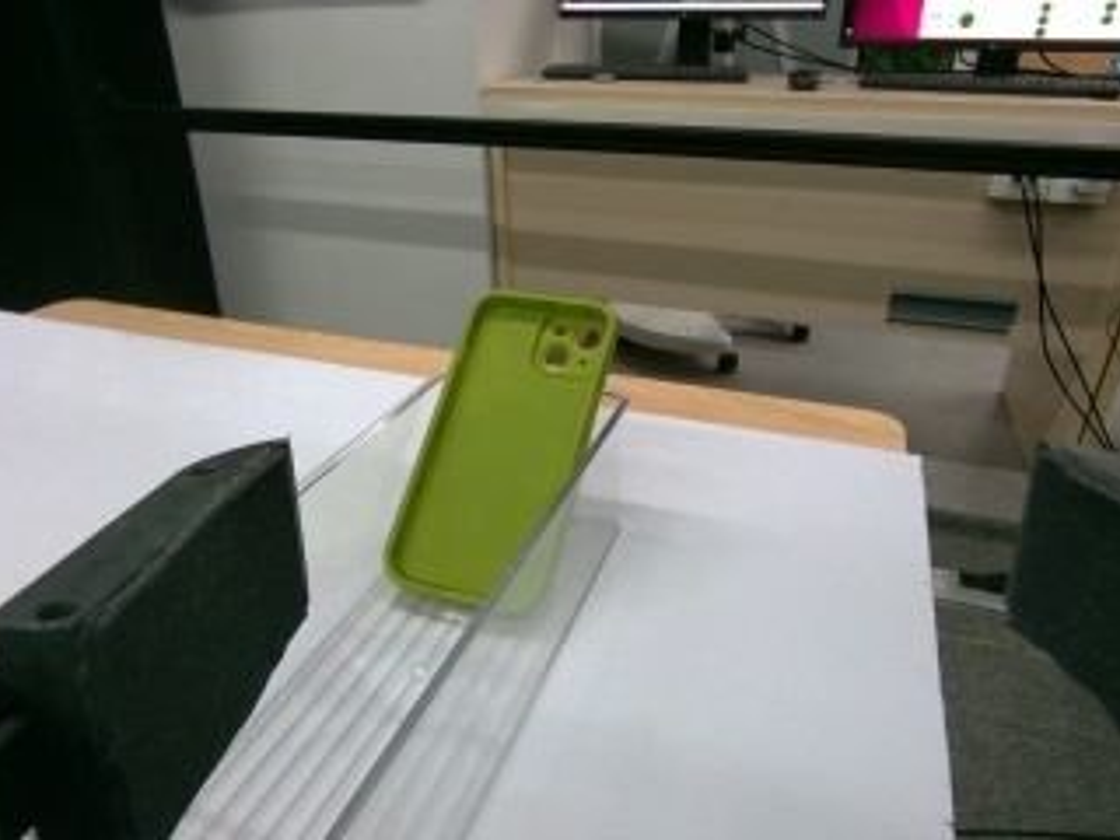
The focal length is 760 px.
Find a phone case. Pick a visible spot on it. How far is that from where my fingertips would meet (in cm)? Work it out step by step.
Where the fingertips would meet: pixel (645, 463), depth ≈ 11.2 cm
Phone case: pixel (523, 386), depth ≈ 36.4 cm
Forward = object depth - fingertip depth = 36.4 - 11.2 = 25.2 cm
Right of the fingertips ≈ -3.9 cm
Down from the fingertips ≈ -2.2 cm
Distance = √(forward² + right² + down²) = √(25.2² + (-3.9)² + (-2.2)²) = 25.6 cm
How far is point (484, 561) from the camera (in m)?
0.333
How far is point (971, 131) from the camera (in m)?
1.244
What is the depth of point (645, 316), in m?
2.086
